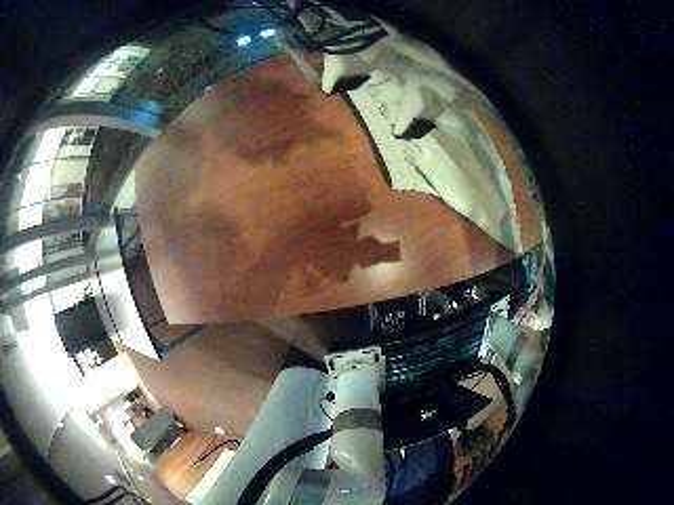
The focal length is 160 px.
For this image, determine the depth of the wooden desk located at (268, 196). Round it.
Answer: Approx. 25 cm
